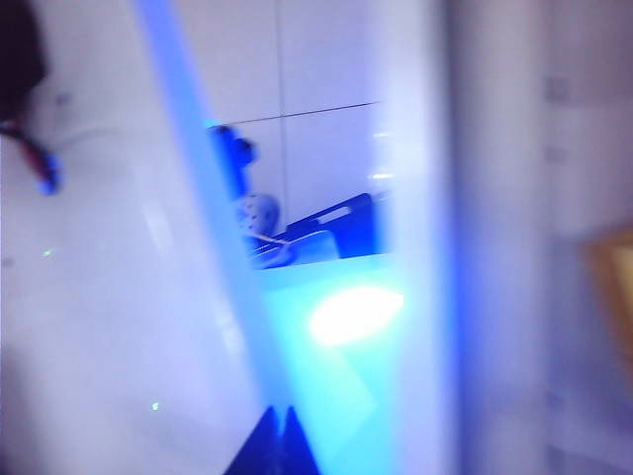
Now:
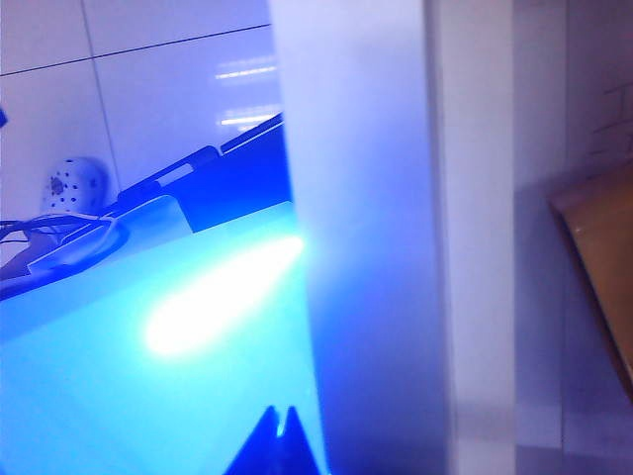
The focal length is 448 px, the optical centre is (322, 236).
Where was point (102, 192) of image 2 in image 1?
[272, 224]
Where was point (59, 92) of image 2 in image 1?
[254, 142]
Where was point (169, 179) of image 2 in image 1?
[328, 218]
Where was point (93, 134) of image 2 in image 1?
[273, 176]
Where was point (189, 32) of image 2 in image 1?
[362, 98]
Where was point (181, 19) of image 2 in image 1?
[357, 87]
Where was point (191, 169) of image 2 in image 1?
[348, 211]
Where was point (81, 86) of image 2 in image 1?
[271, 138]
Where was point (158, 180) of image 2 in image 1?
[318, 218]
